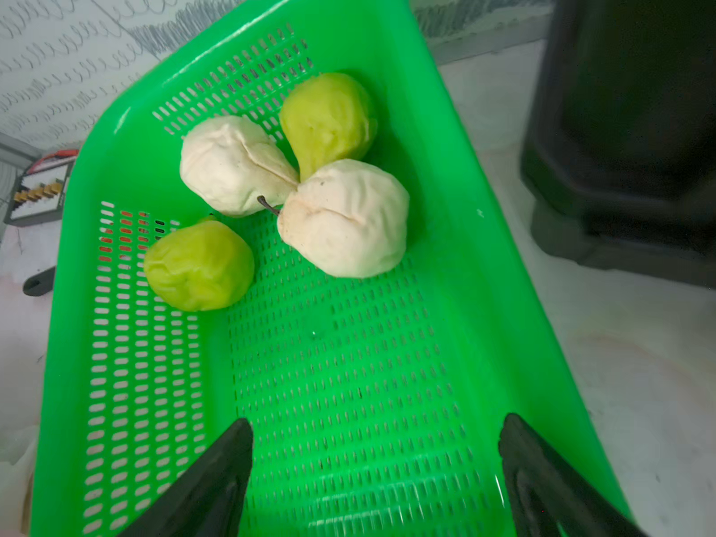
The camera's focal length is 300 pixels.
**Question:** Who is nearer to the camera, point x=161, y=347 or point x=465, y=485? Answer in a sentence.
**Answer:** Depth-wise, of point x=161, y=347 and point x=465, y=485, the nearer is point x=465, y=485.

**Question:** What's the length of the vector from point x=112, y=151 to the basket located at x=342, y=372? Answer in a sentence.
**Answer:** Going straight from point x=112, y=151 to the basket located at x=342, y=372 covers 0.231m.

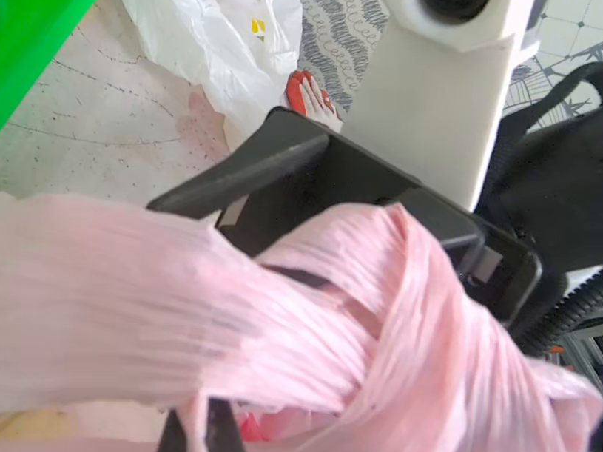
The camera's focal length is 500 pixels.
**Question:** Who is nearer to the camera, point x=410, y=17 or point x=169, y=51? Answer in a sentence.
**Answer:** Depth-wise, of point x=410, y=17 and point x=169, y=51, the nearer is point x=410, y=17.

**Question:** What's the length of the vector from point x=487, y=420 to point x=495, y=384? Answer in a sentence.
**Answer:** Going straight from point x=487, y=420 to point x=495, y=384 covers 0.007m.

